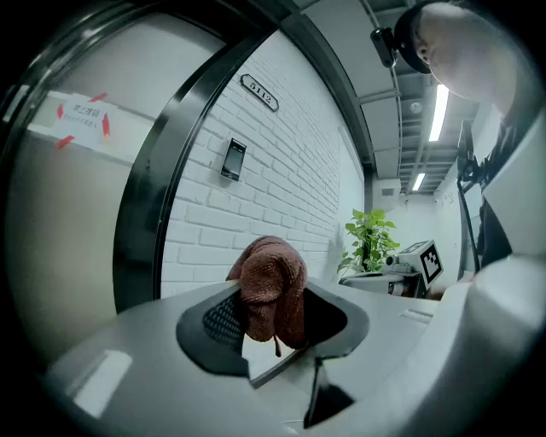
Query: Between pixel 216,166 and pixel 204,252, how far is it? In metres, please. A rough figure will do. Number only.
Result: 0.30
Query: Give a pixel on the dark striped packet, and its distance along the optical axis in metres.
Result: can't see any dark striped packet
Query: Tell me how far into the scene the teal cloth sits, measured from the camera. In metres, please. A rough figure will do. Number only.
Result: teal cloth not found
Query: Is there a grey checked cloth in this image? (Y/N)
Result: N
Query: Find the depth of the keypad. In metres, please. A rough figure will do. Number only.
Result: 0.42
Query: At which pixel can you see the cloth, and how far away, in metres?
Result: 271,290, 0.08 metres
